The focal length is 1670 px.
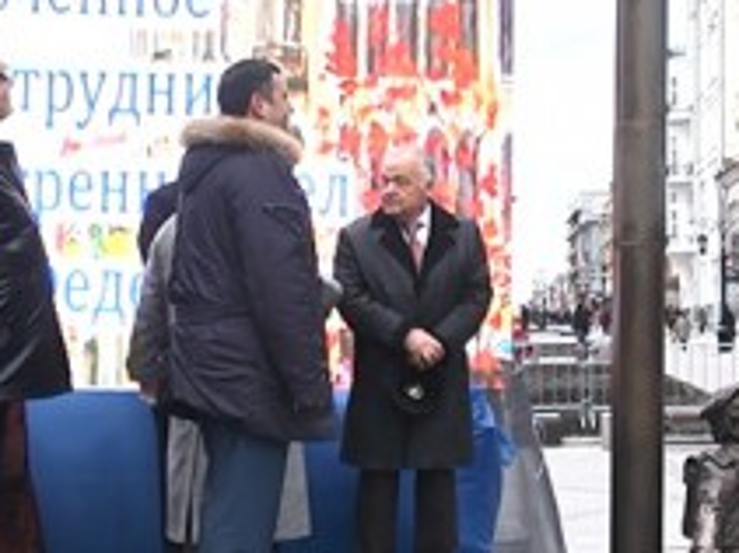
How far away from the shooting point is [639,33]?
211 inches

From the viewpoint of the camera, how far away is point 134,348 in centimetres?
586

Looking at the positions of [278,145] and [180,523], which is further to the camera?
[180,523]

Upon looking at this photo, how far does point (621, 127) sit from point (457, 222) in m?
0.75

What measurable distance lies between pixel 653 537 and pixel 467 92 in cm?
181

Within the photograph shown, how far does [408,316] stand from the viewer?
5739mm

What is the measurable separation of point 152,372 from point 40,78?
120 cm

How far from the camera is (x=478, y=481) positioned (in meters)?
6.35

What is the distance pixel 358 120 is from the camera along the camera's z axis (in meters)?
6.26

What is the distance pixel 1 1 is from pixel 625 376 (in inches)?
104

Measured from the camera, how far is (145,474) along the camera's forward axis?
20.7 ft

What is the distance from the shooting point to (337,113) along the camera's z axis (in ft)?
20.5

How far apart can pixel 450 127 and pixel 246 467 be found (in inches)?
78.3

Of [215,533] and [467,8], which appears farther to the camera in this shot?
[467,8]

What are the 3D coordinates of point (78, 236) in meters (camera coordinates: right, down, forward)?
(-1.03, -0.15, 6.20)

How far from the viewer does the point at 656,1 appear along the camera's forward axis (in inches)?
212

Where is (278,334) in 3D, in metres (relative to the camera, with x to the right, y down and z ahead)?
(-0.24, 0.15, 4.62)

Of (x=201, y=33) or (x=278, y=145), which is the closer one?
(x=278, y=145)

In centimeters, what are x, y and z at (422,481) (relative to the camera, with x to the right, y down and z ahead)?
(19, 72, 595)

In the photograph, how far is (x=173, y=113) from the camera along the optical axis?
6.20m

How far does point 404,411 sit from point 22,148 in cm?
169
